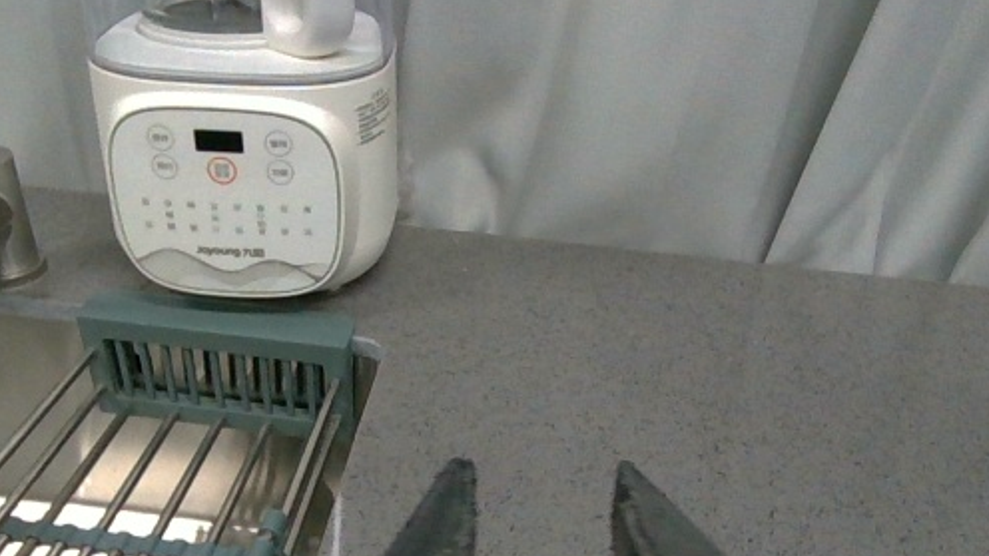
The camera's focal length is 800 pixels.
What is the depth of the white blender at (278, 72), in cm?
49.4
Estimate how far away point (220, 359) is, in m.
0.572
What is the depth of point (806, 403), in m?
0.521
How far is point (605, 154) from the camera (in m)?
0.641
